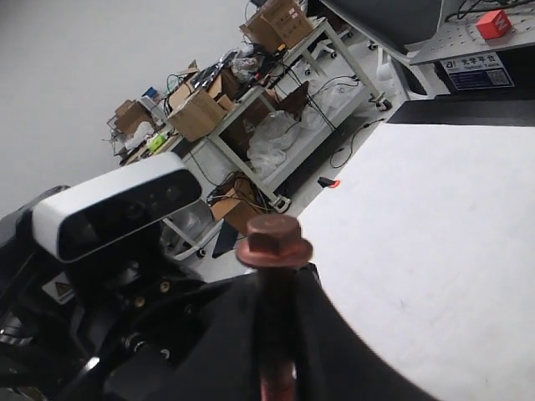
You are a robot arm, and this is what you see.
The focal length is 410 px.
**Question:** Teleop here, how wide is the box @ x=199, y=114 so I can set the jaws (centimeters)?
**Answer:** 27.3 centimeters.

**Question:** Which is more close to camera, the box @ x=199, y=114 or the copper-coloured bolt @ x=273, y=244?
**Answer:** The copper-coloured bolt.

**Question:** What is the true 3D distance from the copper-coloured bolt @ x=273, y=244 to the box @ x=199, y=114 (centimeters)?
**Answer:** 219.7 centimeters.

